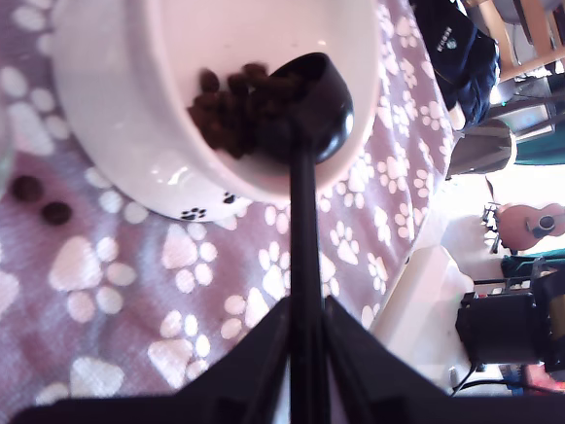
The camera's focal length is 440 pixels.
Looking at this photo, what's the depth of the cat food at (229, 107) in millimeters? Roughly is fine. 185 millimetres
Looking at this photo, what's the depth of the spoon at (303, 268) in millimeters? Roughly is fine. 124 millimetres
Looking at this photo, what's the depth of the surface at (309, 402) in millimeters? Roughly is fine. 98 millimetres
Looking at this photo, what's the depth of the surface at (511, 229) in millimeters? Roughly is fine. 3865 millimetres
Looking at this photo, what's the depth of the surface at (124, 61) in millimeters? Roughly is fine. 150 millimetres
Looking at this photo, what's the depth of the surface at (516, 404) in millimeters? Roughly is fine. 55 millimetres
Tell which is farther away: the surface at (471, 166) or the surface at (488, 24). the surface at (471, 166)
